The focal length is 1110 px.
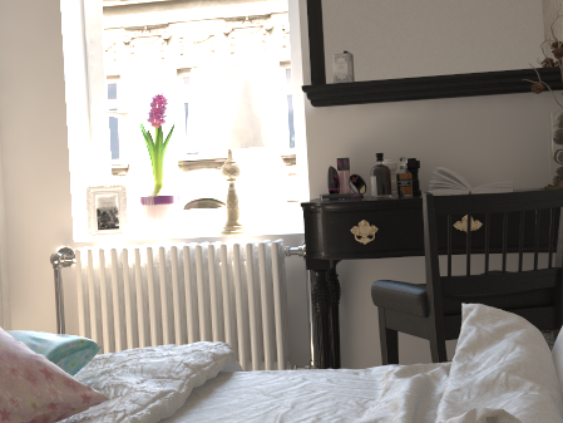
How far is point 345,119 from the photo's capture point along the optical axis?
4.13 metres

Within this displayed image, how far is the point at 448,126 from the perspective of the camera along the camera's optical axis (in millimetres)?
4070

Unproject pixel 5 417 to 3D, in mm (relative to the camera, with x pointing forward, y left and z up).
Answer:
(1882, 474, -354)

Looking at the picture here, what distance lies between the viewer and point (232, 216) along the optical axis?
429 centimetres

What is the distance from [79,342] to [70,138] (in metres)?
2.14

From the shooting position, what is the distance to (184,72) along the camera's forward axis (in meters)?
4.49

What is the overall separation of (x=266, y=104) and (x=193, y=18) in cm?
47

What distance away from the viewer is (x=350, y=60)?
4076 mm

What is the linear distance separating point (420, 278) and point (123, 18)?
5.28 ft

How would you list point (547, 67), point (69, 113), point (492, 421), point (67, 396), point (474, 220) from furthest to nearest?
point (69, 113) > point (547, 67) > point (474, 220) > point (67, 396) > point (492, 421)

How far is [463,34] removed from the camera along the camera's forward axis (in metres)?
4.04

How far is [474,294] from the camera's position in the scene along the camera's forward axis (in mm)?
3122

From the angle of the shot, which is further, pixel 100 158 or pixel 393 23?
pixel 100 158

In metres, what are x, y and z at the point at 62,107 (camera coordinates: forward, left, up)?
(4.33, 0.87, 0.41)

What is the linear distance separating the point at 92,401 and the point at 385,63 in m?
2.39

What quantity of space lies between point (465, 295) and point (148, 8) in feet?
6.59

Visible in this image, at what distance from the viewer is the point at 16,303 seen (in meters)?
4.40

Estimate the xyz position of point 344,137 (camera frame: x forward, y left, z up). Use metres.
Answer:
(4.14, -0.23, 0.28)

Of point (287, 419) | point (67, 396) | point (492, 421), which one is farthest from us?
point (287, 419)

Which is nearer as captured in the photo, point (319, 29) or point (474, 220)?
point (474, 220)

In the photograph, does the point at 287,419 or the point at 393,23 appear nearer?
the point at 287,419

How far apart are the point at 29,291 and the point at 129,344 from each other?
0.53m

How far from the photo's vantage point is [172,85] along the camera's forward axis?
4504 millimetres
